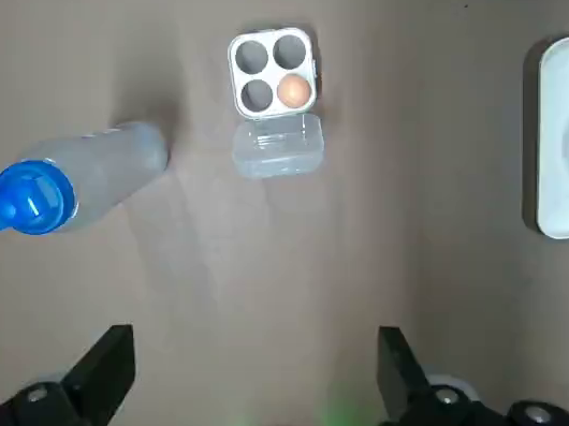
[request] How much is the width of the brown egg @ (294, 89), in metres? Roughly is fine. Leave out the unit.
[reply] 0.04
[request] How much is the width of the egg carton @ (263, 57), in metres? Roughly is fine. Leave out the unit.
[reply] 0.11
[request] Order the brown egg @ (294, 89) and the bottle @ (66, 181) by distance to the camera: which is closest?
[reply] bottle
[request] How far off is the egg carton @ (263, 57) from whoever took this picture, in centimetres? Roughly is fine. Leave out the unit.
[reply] 52
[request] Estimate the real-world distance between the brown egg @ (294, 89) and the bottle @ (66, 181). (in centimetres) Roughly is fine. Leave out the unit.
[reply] 27
